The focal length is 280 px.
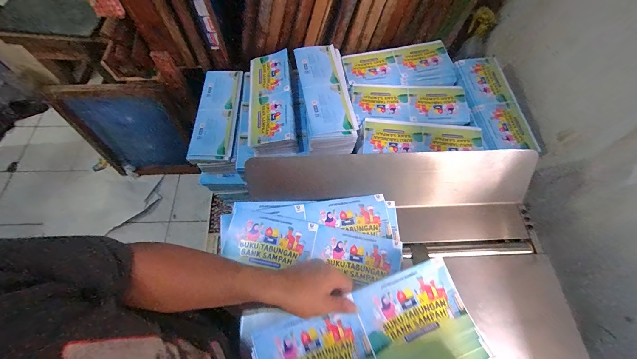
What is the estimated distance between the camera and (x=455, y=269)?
1.596ft

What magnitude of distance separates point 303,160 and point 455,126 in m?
0.457

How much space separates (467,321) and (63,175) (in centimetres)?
207.5

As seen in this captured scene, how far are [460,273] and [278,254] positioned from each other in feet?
1.048

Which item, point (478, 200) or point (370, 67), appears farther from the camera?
point (370, 67)

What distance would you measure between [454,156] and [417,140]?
224mm

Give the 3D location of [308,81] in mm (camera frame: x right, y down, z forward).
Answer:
(-28, -265, 745)

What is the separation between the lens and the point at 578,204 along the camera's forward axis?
0.631 meters

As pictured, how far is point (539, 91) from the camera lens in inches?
30.42

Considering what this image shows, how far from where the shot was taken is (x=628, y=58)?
1.845 feet

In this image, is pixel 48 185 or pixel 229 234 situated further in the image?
pixel 48 185

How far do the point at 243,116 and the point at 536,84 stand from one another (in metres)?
0.839

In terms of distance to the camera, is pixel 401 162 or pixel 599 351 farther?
pixel 599 351

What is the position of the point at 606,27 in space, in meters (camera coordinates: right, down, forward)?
(0.629, -0.332, 0.604)

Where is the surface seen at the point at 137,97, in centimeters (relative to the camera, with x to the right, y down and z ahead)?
(-77.3, -34.9, 118.1)

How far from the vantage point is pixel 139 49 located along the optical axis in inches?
40.65

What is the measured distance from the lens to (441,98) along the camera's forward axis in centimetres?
76.4

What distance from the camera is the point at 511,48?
86.3cm

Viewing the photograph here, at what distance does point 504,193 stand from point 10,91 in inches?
98.96

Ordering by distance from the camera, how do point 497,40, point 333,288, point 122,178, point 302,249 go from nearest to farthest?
point 333,288
point 302,249
point 497,40
point 122,178

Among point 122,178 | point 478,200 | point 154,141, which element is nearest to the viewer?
point 478,200

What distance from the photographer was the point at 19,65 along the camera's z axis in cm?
158.4

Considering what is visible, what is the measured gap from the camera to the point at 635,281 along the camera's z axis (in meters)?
0.532
